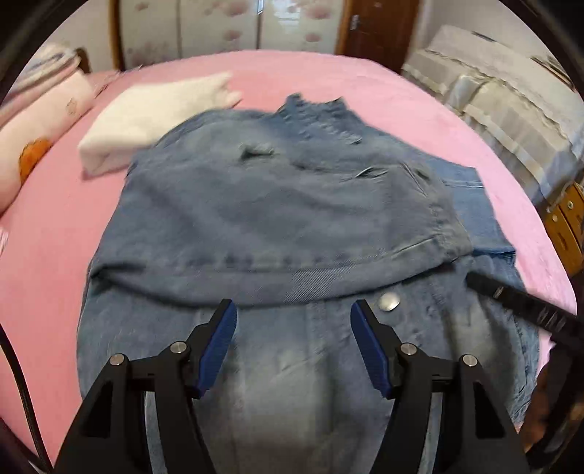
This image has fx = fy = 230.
1. distance pixel [278, 176] and pixel [452, 352]
(in cm) Answer in a sentence.
The distance is about 26.7 cm.
2. How far apart are pixel [343, 402] and pixel [344, 77] in real space, point to point? (in cm) Answer in a sentence.
My estimate is 89.6 cm.
3. Could you estimate how far pixel [341, 325] is from the camera? (in cm) Answer in a sentence.
That's 16.8 cm.
4. I want to know how far pixel [452, 352] is from the camera. (in cm) Answer in a sentence.
It's about 15.3 cm away.
5. Can you see whether pixel [344, 77] or pixel [343, 402] is farther from the camera? Tell me briefly.
Farther: pixel [344, 77]
6. I'm trying to figure out if pixel [271, 427] or pixel [452, 294] is closer to the camera. Which? Tell me briefly.
Closer: pixel [271, 427]
